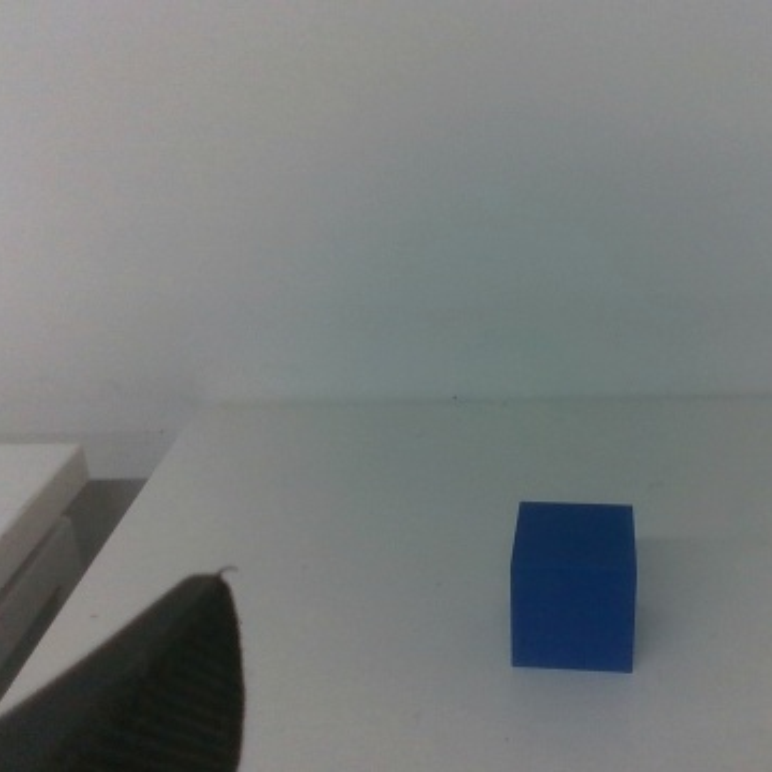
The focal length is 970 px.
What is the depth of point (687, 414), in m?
0.624
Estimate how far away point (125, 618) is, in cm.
44.3
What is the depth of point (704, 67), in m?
0.561
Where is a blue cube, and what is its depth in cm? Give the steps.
Pixel: (577, 584)
Opposite edges: (573, 505), (573, 670)
Size in pixels = 670 - 505 = 165 px
Real size ≈ 6.8 cm
Distance from the camera = focal length × real size / size in pixels = 970 × 6.8 / 165 = 40.0 cm
